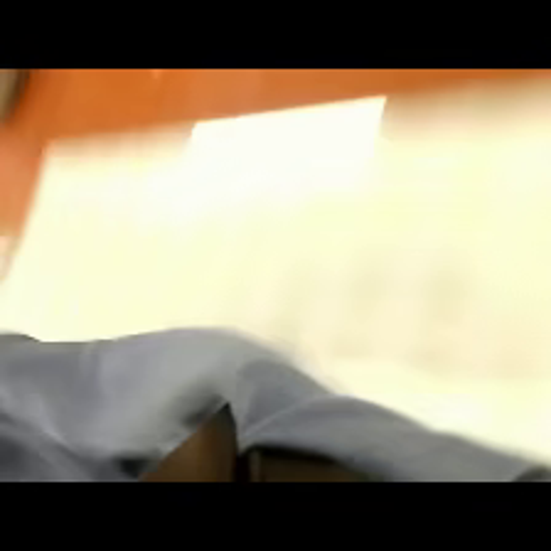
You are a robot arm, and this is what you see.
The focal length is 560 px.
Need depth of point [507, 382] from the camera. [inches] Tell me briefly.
About 18.7 inches.
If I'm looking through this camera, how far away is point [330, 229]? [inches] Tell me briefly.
It's roughly 23.7 inches from the lens.
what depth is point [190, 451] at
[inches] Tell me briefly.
Depth: 5.8 inches.
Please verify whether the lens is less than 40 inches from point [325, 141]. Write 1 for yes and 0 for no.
1
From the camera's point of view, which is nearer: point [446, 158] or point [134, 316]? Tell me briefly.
Point [446, 158] sits closer.
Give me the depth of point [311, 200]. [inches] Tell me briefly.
Point [311, 200] sits about 24.4 inches away.
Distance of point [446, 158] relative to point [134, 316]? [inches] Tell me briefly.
About 15.6 inches.
